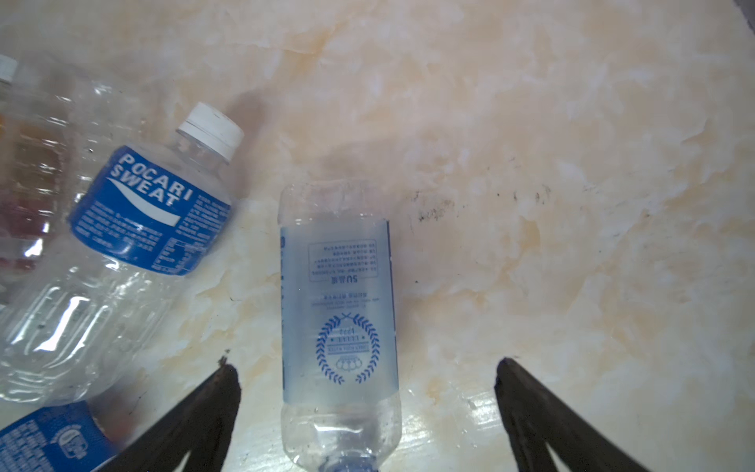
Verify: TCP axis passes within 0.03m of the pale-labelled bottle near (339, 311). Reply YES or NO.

YES.

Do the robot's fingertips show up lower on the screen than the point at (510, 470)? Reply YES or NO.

NO.

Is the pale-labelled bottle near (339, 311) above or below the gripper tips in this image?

Above.

